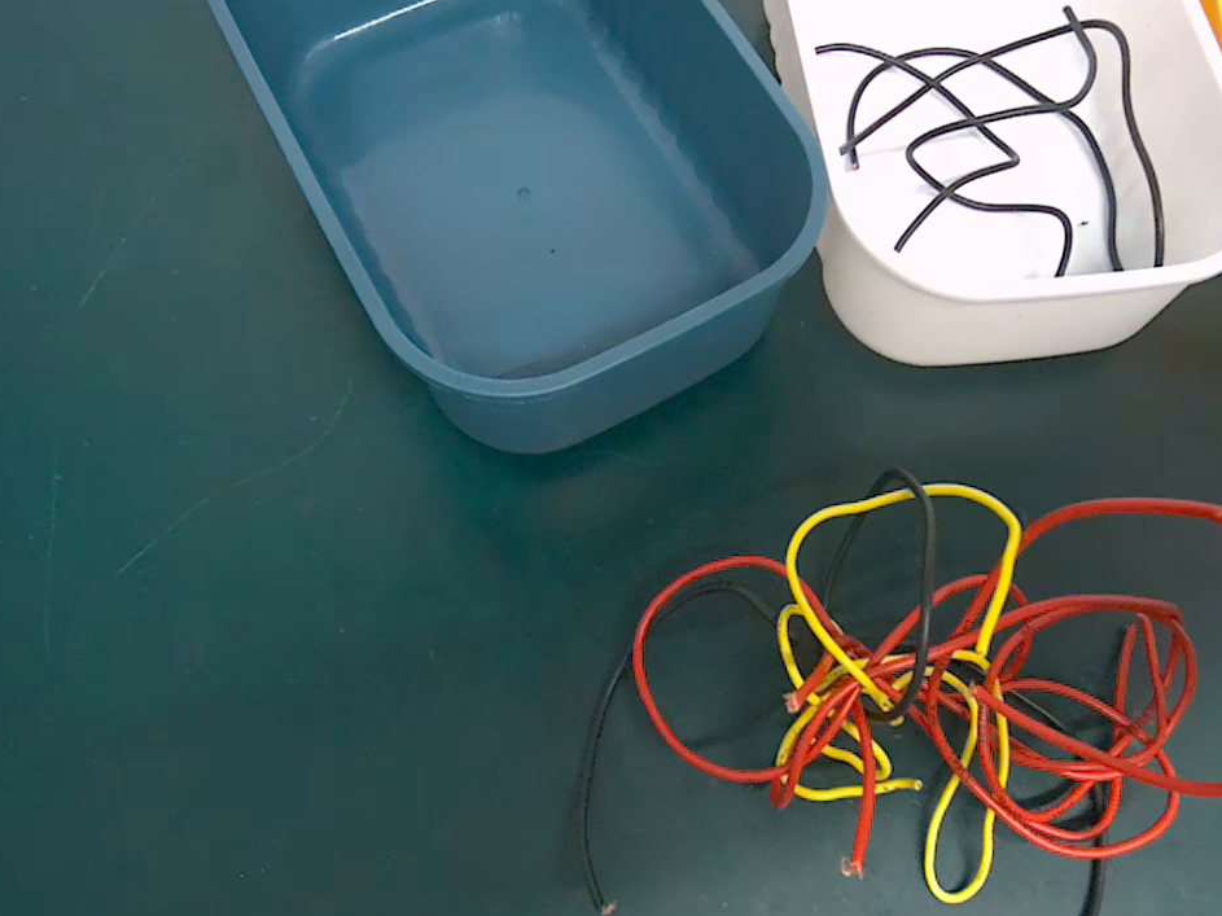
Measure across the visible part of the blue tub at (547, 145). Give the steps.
True size ≈ 17.5 cm
Opposite edges: (316, 212), (718, 5)
Apparent size = sqrt((718 - 316)^2 + (212 - 5)^2) = 452 px
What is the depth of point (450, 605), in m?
0.31
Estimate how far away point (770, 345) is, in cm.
35.8
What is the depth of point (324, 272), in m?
0.36
